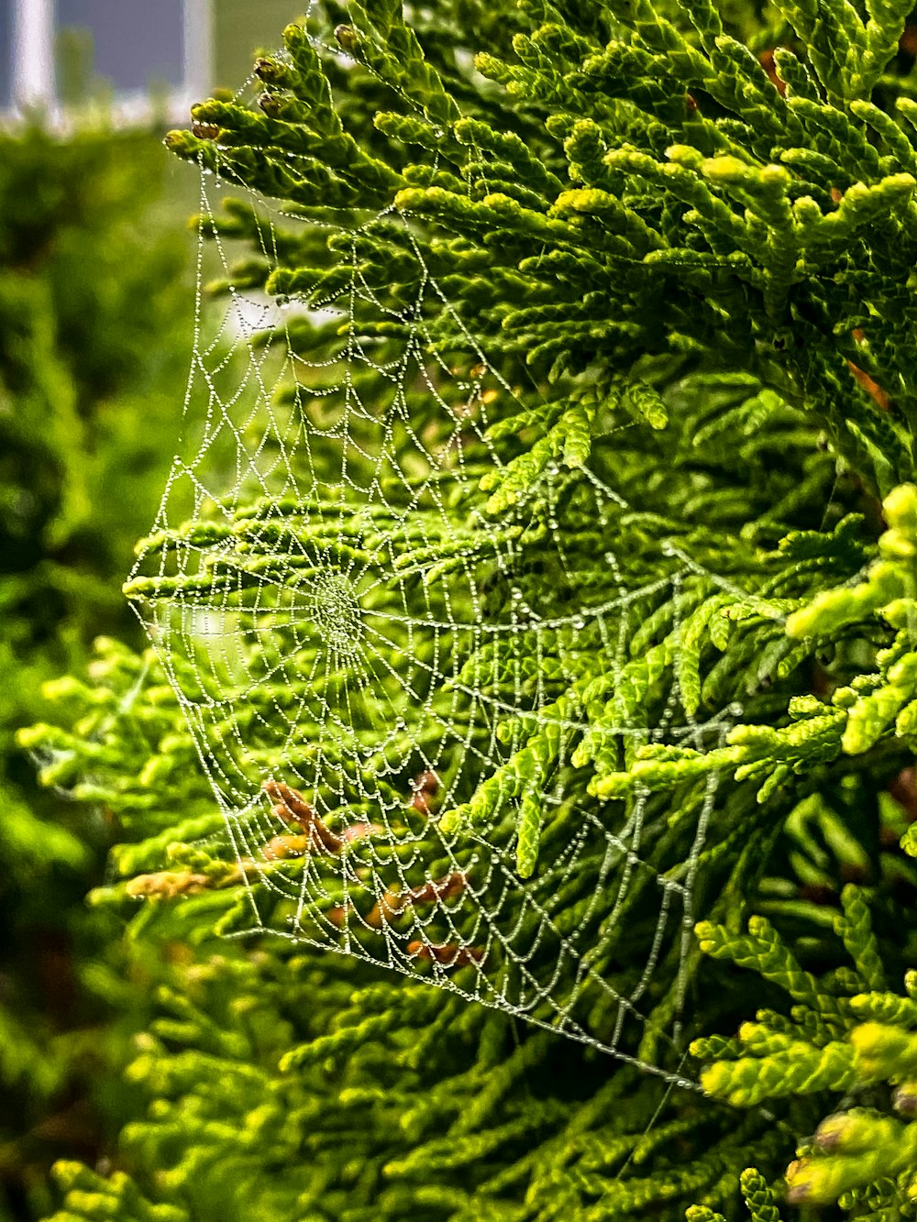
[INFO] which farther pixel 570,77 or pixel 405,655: pixel 405,655
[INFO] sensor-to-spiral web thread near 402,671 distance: 12.1 inches
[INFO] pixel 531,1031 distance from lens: 12.4 inches
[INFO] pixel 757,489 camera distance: 12.6 inches
